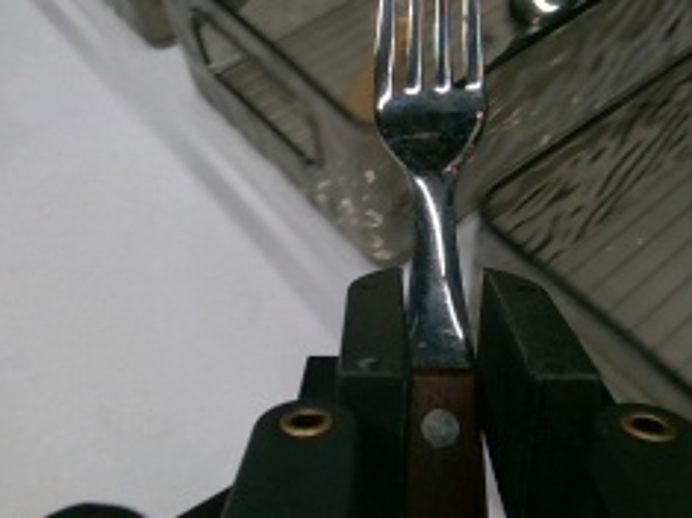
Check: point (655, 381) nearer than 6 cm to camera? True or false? false
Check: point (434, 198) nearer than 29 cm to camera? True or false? true
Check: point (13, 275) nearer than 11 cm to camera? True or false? false
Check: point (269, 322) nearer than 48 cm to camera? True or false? true
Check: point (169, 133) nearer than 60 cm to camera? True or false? true
